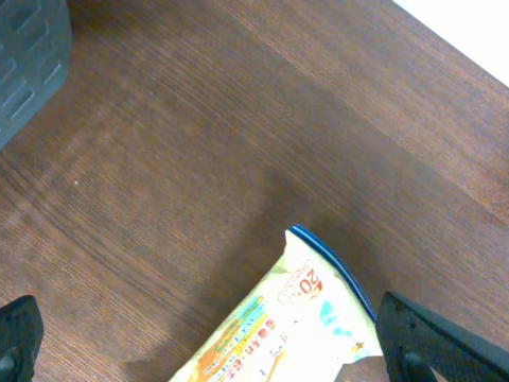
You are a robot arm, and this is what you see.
(1) left/right + up/down from the gripper's centerline to the packet
Use inches. A rough figure will do.
Solution: 3in right, 6in down
(2) What distance along the pointing axis separates the jaws from the packet? Use inches. A rough figure will do.
Solution: 5in
